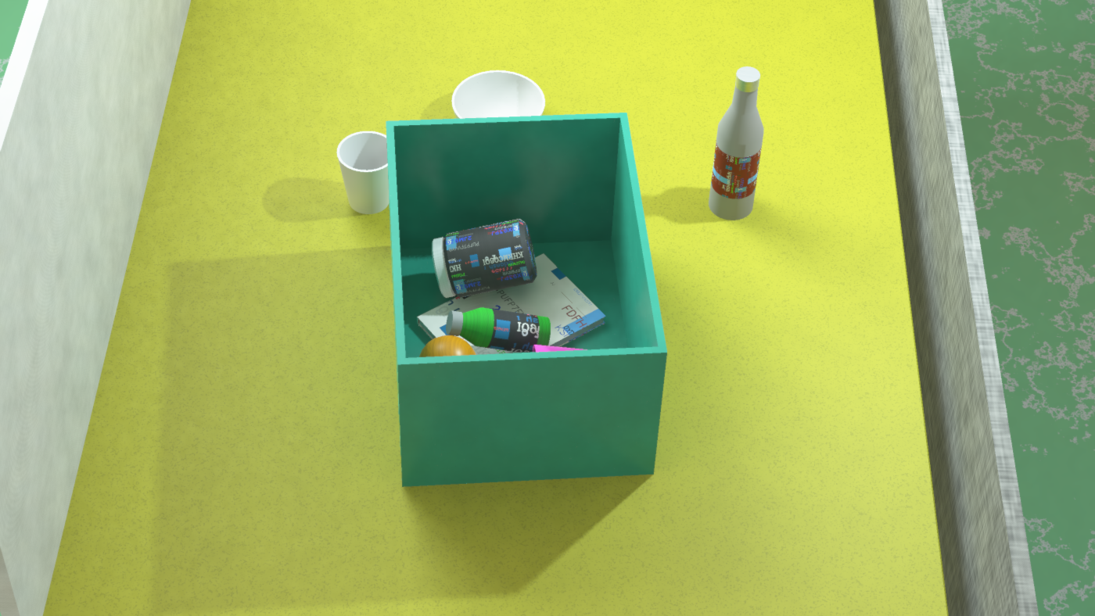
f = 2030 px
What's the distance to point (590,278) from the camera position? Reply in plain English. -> The range from the camera to point (590,278) is 2.63 meters.
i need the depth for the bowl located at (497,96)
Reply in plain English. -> Along the camera's viewing axis, the bowl located at (497,96) is 2.85 meters out.
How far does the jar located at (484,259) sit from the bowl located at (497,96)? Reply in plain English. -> Measured in 3D, the distance from the bowl located at (497,96) to the jar located at (484,259) is 0.40 meters.
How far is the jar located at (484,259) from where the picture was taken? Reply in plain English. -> Looking through the camera, the jar located at (484,259) is about 2.53 meters away.
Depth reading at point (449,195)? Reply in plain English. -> From the viewpoint of this photo, point (449,195) is 2.59 meters away.
